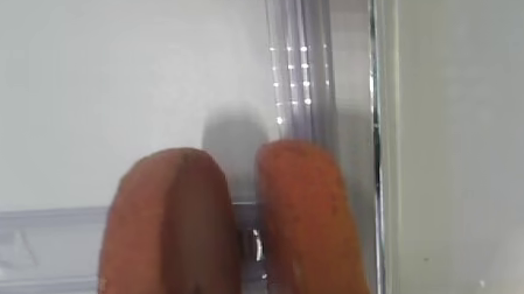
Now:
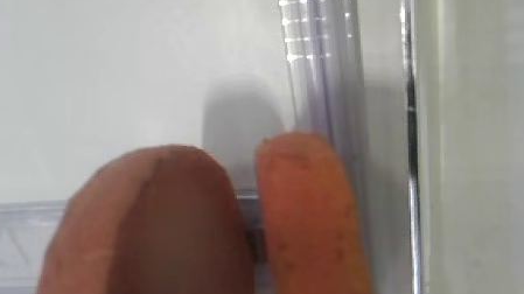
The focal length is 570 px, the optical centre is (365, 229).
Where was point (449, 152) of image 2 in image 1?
[404, 166]
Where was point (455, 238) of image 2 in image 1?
[410, 239]
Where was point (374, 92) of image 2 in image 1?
[344, 118]
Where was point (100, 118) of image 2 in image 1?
[115, 136]
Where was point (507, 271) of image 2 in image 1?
[452, 267]
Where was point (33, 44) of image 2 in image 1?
[62, 74]
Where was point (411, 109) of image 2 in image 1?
[376, 126]
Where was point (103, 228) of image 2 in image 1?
[153, 194]
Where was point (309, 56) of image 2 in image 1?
[294, 85]
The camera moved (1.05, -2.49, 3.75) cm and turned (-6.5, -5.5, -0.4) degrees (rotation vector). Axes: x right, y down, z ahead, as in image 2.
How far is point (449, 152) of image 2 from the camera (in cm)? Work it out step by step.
In image 1: (404, 166)
Lens distortion: small
With the camera's turn undone = (404, 166) rotated by (6.5, 5.5, 0.4) degrees = (462, 99)
Disparity in y = 99 - 152 = -53 px
Pixels from centre = 99 - 229 = -130 px
Depth = (focal length * move down - pixels from centre * move ahead) / disparity = (570 * (-2.49) - (-130) * 3.75) / (-53) = (-1419.3 - (-487.5)) / (-53) = -931.8 / (-53) = 17.6 cm
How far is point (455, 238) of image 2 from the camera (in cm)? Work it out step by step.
In image 1: (410, 239)
Lens distortion: small
With the camera's turn undone = (410, 239) rotated by (6.5, 5.5, 0.4) degrees = (466, 174)
Disparity in y = 174 - 238 = -64 px
Pixels from centre = 174 - 229 = -55 px
Depth = (focal length * move down - pixels from centre * move ahead) / disparity = (570 * (-2.49) - (-55) * 3.75) / (-64) = (-1419.3 - (-206.25)) / (-64) = -1213.05 / (-64) = 19.0 cm
